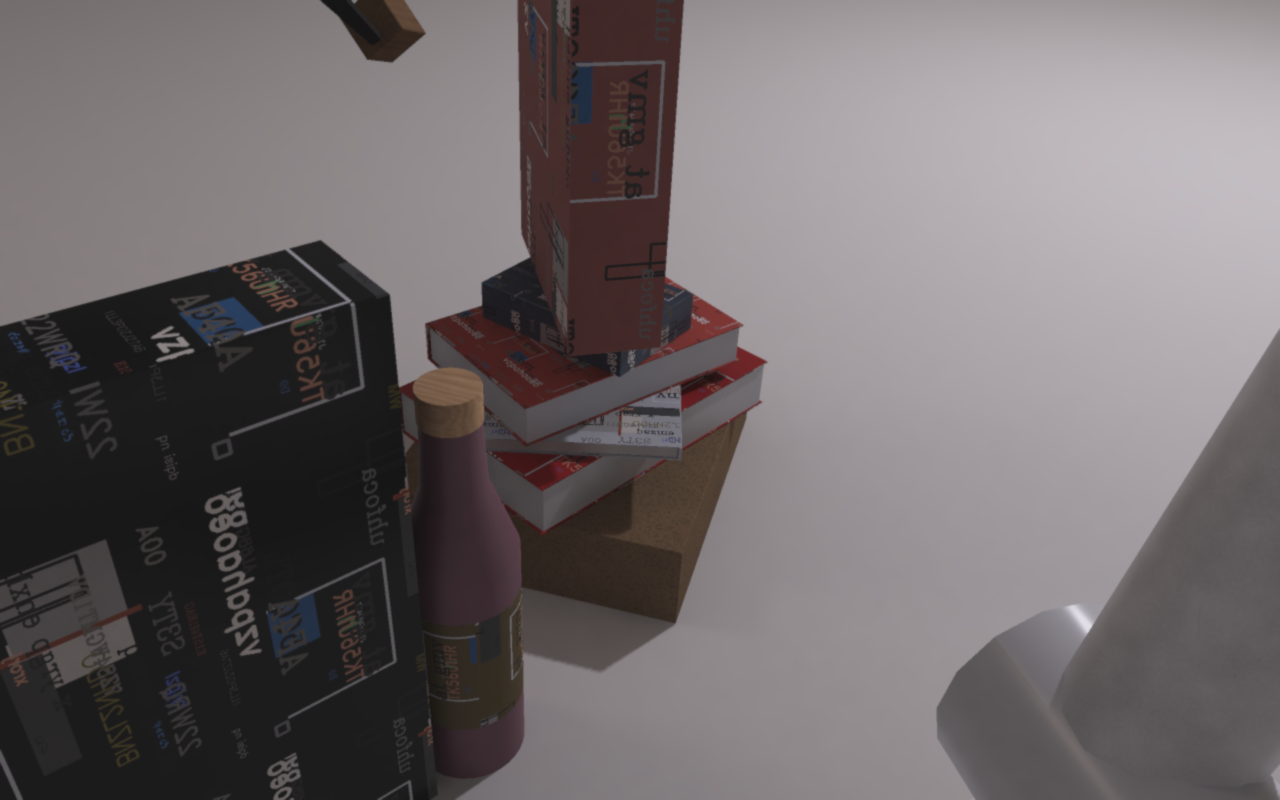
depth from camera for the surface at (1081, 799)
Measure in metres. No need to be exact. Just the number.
0.39

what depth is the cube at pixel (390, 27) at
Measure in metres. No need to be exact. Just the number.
0.67

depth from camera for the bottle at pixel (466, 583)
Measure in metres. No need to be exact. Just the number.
0.49

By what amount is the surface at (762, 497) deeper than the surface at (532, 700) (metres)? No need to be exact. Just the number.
0.16

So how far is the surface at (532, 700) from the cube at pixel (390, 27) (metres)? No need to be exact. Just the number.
0.42

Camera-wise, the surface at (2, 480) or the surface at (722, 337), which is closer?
surface at (2, 480)

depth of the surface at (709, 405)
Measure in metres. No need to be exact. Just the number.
0.72

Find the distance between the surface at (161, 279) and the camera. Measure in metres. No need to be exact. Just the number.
1.00

